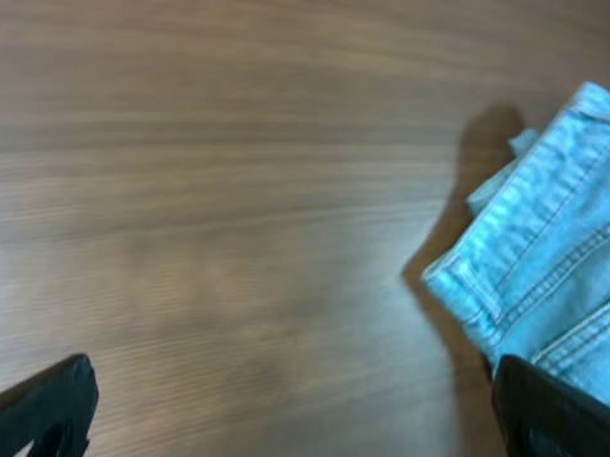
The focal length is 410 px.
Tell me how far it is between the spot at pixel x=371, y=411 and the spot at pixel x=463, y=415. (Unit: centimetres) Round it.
7 cm.
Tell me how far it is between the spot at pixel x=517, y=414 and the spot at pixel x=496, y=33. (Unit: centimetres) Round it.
35 cm.
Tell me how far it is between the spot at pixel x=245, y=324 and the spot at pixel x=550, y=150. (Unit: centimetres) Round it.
21 cm.
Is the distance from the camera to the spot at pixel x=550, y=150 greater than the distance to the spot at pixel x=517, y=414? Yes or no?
Yes.
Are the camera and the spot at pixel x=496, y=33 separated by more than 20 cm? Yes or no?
Yes.
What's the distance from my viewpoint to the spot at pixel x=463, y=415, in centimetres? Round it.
27 cm.
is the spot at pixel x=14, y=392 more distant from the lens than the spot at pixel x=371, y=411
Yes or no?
No.
